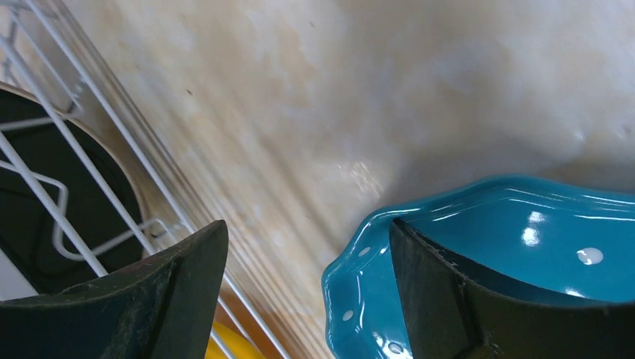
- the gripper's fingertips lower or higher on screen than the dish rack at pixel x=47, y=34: lower
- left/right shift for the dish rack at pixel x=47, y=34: 196 millimetres to the left
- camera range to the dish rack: 237 millimetres
